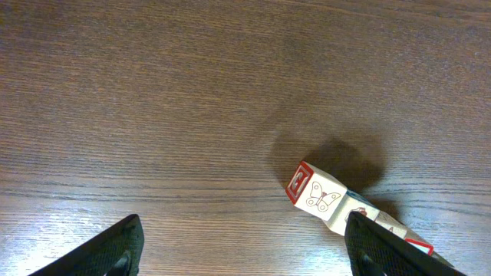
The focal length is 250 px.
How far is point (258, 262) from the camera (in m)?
0.224
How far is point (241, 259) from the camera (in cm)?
22.2
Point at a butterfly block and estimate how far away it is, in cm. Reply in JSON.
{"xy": [316, 192], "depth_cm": 18.2}
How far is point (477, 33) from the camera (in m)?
0.201
